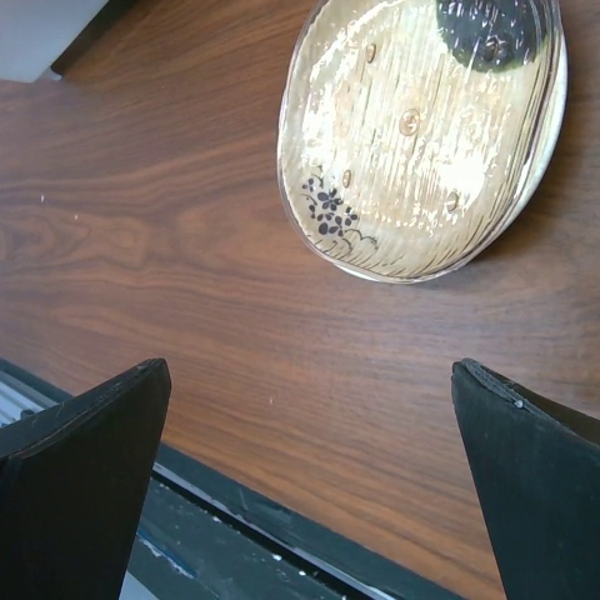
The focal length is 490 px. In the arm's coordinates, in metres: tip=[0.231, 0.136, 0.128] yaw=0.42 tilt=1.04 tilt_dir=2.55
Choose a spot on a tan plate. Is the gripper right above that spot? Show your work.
Tan plate: at (415, 153)
Going straight down, the gripper lands at: (471, 335)
Offset right in the image ≈ -0.020 m
Offset up in the image ≈ 0.087 m
Image right, in the arm's axes = (cos(yaw), sin(yaw)) = (cos(0.42), sin(0.42)) = (0.913, 0.408)
Image up, in the arm's axes = (-sin(yaw), cos(yaw)) = (-0.408, 0.913)
Move = offset right × image right + offset up × image up = -0.020 × (0.913, 0.408) + 0.087 × (-0.408, 0.913) = (-0.054, 0.071) m
New position = tip + move = (0.231, 0.136) + (-0.054, 0.071) = (0.177, 0.207) m
Distance to move = √((-0.054)² + 0.071²) = 0.089 m
Lined up (within 0.02 m)? 0.089 ≥ 0.02, so no
